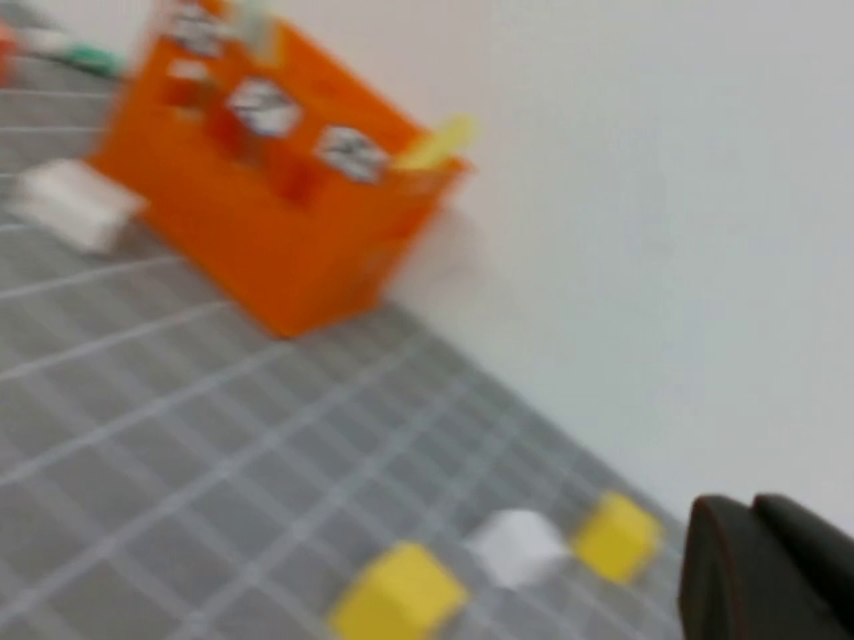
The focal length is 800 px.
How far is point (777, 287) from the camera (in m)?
0.525
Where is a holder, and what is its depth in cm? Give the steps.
Position in the image: (280, 200)
Endpoints: (140, 70), (394, 267)
Apparent size = √((394 − 140)² + (267 − 70)²) = 321 px
True size ≈ 20.0 cm
Depth = focal length × true size ÷ apparent size = 800 × 20.0 ÷ 321 = 49.8 cm
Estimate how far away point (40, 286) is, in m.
0.379
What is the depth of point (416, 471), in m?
0.436
